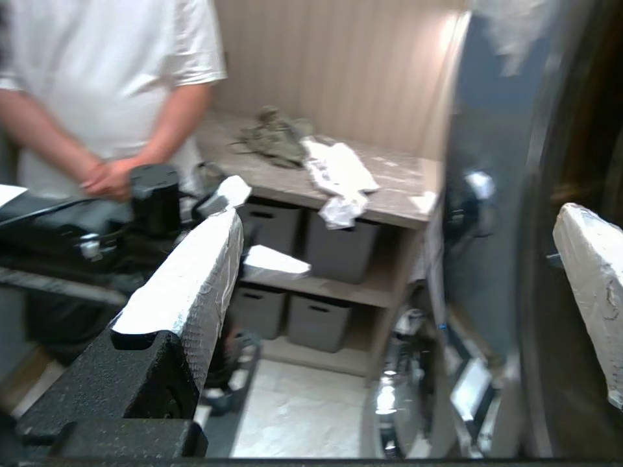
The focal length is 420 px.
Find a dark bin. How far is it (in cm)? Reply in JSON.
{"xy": [339, 248], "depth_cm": 144.6}
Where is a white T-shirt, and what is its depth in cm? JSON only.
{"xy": [99, 56], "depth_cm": 91.4}
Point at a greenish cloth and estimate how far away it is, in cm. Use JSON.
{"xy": [272, 138], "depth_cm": 138.3}
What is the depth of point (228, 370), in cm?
59.1
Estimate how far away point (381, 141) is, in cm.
163.6
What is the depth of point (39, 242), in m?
0.50
